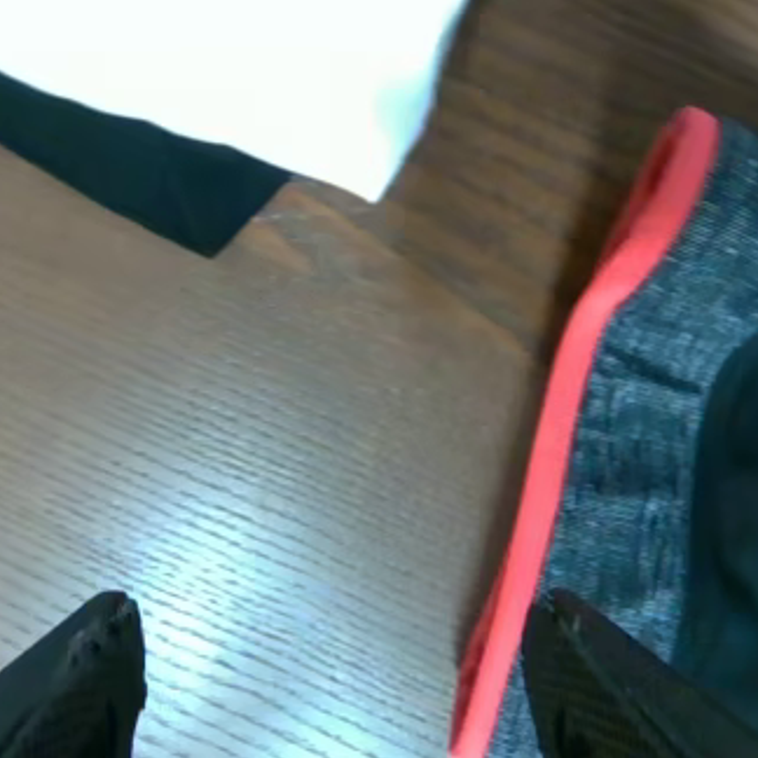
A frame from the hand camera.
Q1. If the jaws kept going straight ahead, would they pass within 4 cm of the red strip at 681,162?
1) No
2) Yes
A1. 1)

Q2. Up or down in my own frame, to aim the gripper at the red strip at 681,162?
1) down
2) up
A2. 2)

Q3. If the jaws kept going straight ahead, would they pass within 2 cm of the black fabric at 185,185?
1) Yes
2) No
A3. 2)

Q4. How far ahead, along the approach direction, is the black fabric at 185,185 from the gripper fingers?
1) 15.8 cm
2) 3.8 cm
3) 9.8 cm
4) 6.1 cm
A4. 1)

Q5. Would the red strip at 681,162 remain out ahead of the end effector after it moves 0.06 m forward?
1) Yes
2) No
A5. 1)

